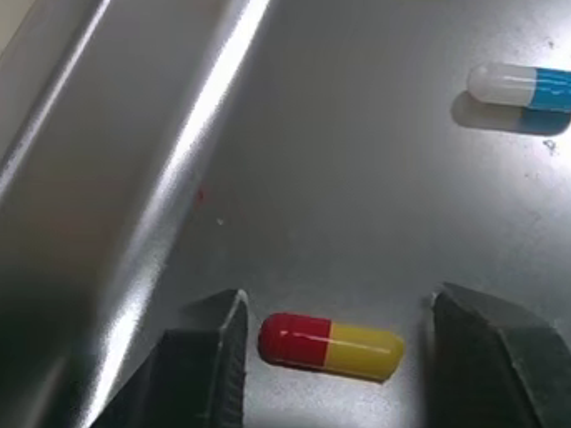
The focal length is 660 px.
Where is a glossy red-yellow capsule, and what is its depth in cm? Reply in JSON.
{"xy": [295, 340], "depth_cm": 9.9}
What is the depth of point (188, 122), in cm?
11.8
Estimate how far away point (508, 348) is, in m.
0.076
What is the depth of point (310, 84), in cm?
12.3
